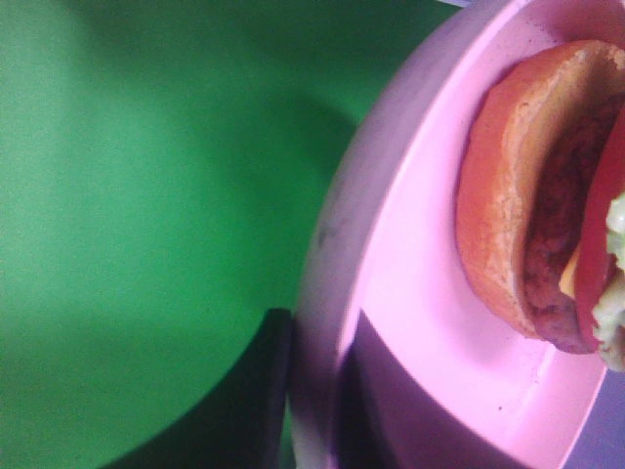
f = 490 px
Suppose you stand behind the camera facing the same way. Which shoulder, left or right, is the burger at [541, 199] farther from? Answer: left
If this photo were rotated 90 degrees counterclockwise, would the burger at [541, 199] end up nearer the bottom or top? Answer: top
